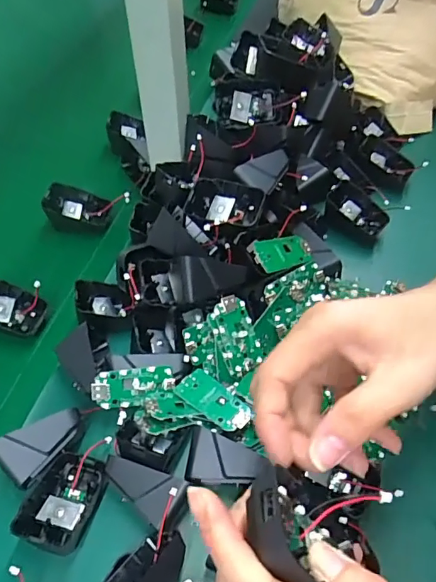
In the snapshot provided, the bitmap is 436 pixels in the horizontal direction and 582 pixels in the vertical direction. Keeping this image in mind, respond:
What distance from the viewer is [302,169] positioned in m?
0.554

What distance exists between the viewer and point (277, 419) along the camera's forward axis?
0.204 meters

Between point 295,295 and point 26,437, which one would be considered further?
point 295,295

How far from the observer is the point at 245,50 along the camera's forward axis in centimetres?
57.2

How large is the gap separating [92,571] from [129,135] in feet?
1.674

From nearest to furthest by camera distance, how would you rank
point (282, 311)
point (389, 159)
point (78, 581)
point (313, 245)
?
point (78, 581) → point (282, 311) → point (313, 245) → point (389, 159)

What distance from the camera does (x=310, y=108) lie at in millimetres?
528

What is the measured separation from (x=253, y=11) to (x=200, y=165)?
55.6 centimetres

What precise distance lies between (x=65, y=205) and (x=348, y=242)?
31.9 cm

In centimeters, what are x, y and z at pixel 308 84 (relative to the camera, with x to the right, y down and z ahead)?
(10.2, -22.8, 54.5)

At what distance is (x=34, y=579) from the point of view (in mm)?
328

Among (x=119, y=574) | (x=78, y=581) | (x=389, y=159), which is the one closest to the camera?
(x=119, y=574)

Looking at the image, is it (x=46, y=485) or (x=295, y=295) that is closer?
(x=46, y=485)

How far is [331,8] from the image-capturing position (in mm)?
677

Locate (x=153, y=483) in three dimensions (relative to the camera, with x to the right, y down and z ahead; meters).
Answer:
(-0.045, 0.136, 0.320)

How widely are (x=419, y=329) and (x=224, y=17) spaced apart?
2.848ft

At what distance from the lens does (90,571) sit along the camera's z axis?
33.4 centimetres

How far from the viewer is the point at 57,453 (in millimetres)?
350

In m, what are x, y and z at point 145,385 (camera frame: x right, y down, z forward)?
(-0.058, 0.078, 0.376)

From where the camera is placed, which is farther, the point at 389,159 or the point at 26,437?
the point at 389,159

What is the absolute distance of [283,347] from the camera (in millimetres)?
212

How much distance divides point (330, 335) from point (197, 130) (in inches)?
13.70
